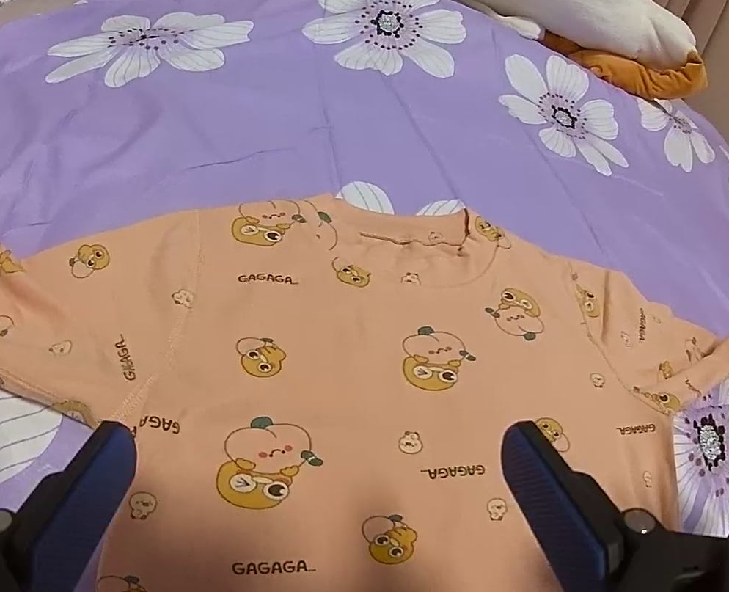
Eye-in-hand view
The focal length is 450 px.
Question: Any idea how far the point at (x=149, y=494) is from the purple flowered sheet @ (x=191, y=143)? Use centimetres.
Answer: My estimate is 27 cm.

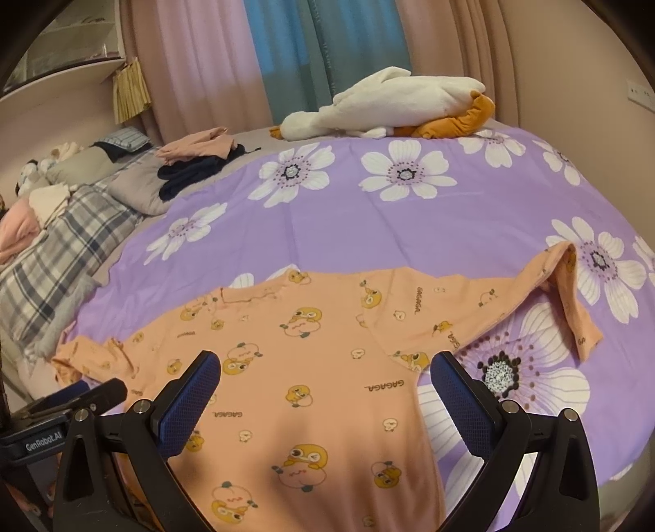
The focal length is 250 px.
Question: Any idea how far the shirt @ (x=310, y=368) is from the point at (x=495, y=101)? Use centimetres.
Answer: My estimate is 166 cm.

